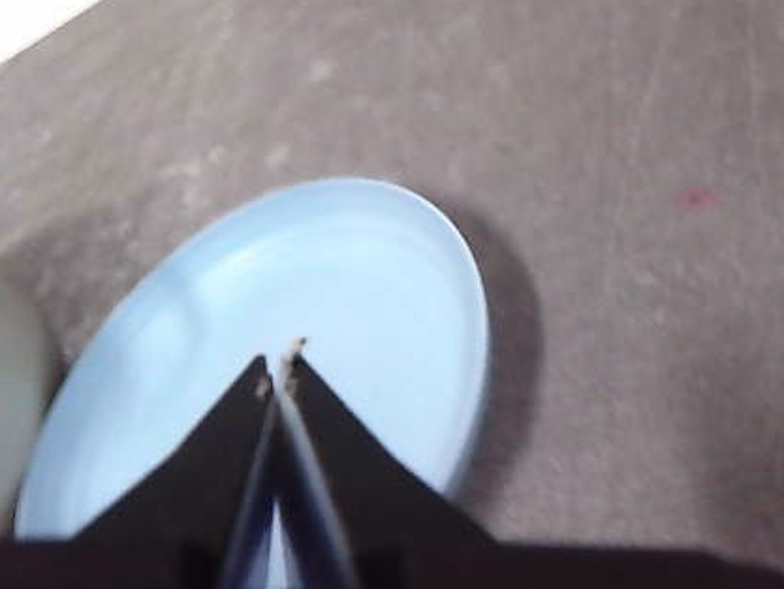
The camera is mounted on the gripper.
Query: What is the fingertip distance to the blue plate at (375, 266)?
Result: 20.4cm
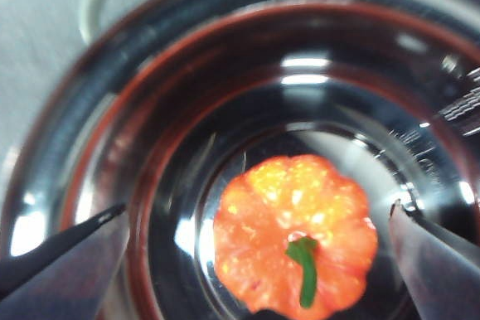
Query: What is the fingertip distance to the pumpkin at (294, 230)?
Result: 2.4cm
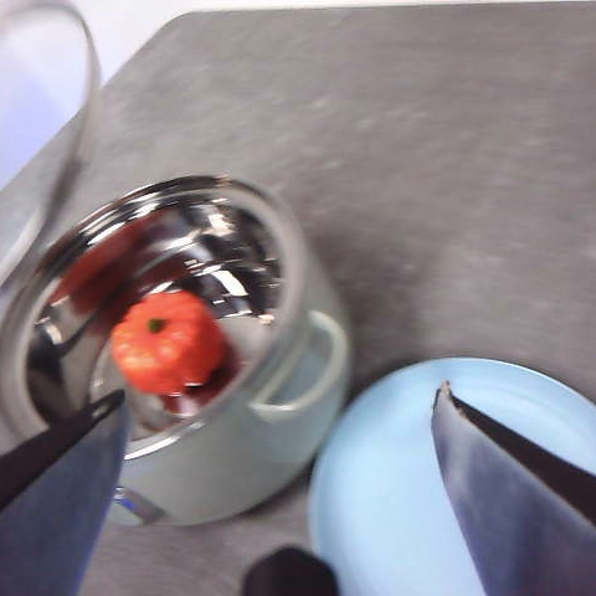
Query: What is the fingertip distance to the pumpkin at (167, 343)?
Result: 26.6cm
